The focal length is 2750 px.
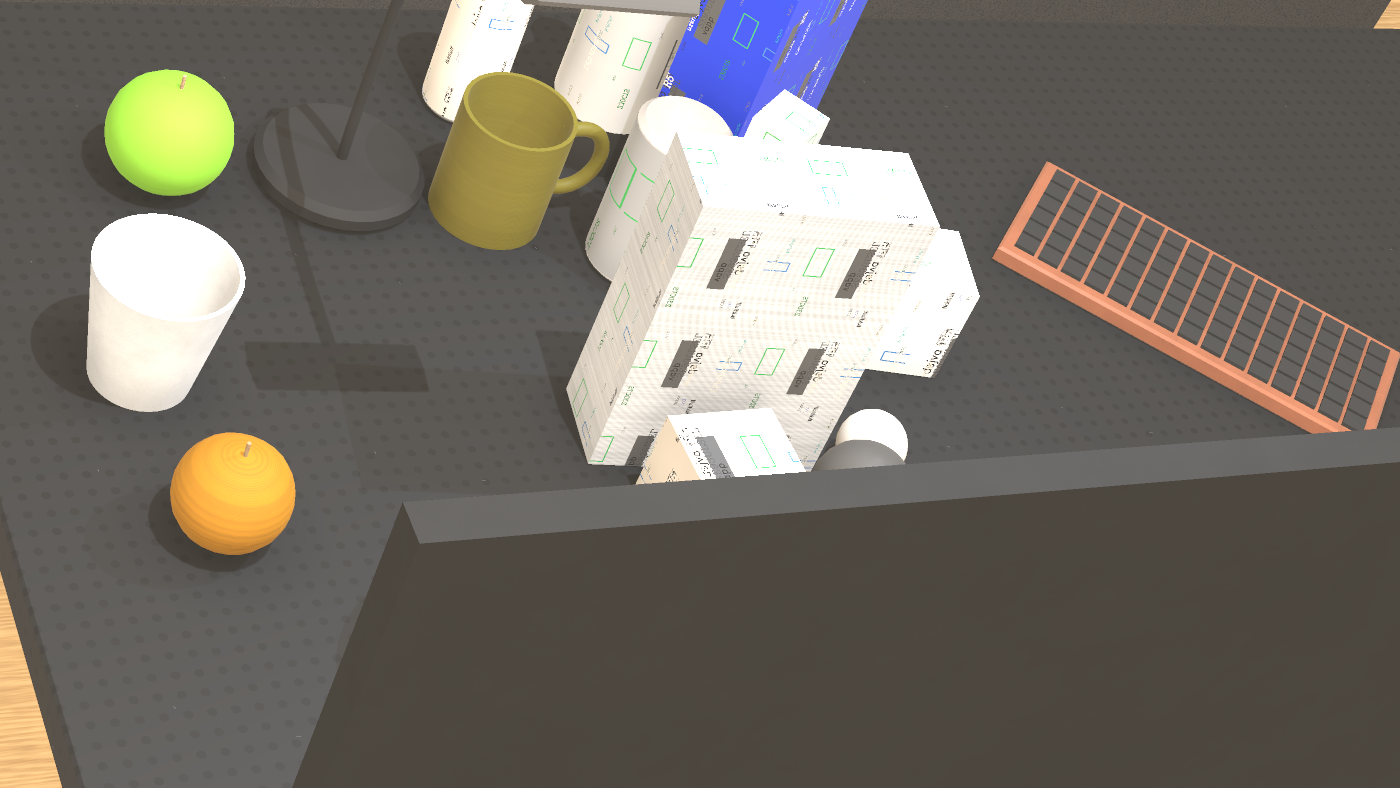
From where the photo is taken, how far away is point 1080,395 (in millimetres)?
1915

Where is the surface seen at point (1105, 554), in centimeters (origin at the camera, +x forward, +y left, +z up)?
(118.2, -17.4, -6.9)

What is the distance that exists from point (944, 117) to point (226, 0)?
0.569 meters

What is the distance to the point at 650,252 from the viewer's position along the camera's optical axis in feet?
5.342

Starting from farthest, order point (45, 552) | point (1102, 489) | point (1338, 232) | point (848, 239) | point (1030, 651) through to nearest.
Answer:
point (1338, 232), point (848, 239), point (45, 552), point (1030, 651), point (1102, 489)

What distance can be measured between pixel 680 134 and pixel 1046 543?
0.516 metres

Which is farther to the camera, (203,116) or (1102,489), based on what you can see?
(203,116)

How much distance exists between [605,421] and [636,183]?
182 millimetres

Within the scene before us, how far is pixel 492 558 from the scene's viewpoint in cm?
101.3

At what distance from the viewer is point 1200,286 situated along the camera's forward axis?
79.73 inches

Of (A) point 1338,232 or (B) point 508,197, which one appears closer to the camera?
(B) point 508,197

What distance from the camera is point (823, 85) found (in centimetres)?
194.2

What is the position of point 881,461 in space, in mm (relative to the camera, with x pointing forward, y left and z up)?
(1694, -112, -42)

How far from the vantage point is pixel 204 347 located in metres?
1.582

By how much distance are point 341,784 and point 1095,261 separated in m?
1.040

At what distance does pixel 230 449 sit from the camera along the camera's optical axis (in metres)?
1.525

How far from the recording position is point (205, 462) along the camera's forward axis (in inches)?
59.80
